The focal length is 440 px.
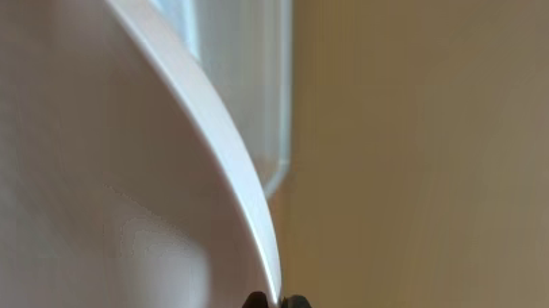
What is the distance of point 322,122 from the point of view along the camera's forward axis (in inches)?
27.46

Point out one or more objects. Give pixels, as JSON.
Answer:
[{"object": "white plate", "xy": [46, 156]}]

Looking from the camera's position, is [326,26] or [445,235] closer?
[326,26]

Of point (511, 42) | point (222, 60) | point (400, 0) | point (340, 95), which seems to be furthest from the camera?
point (340, 95)

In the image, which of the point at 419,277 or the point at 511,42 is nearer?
the point at 511,42

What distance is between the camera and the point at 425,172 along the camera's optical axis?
65.2cm

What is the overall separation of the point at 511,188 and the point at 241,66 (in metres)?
0.417

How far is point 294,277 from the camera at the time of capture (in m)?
0.911

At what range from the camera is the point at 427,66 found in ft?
1.891

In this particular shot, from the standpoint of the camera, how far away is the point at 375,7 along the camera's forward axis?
57.4 centimetres

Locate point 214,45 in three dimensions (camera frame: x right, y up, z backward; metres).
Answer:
(-0.060, 0.108, -0.436)

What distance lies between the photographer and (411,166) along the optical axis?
2.160 feet

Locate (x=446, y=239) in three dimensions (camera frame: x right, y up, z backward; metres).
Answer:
(0.272, -0.135, -0.689)

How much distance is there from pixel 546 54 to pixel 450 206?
0.252 m

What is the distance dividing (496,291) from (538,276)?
0.072m

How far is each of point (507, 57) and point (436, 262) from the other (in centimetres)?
35.5

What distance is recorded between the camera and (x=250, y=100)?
442 millimetres

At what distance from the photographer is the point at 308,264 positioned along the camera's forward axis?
86.8 centimetres
